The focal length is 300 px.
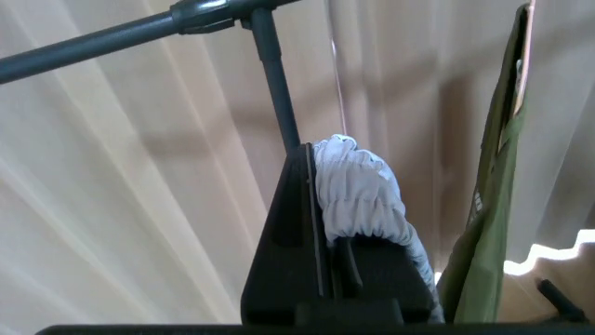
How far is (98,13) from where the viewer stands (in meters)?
0.383

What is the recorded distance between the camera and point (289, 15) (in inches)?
17.61

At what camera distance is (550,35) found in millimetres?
533

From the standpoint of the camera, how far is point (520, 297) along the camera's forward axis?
96.4 centimetres

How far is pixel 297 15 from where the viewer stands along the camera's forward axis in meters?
0.443

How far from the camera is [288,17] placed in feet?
1.463

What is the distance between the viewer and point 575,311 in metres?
0.892

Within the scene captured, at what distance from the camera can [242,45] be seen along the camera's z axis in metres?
0.456
